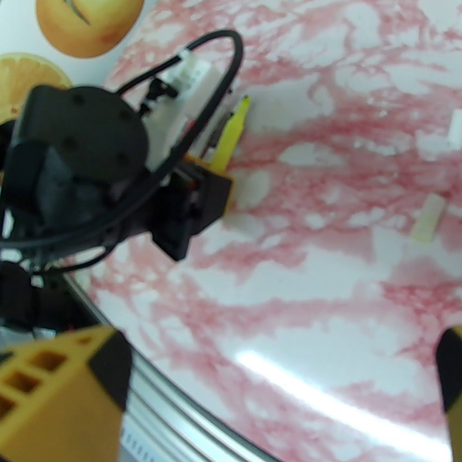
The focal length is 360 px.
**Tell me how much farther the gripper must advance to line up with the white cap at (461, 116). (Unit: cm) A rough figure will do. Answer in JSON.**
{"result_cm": 19}

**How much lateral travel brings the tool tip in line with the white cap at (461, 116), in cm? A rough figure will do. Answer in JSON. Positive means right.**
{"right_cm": 14}

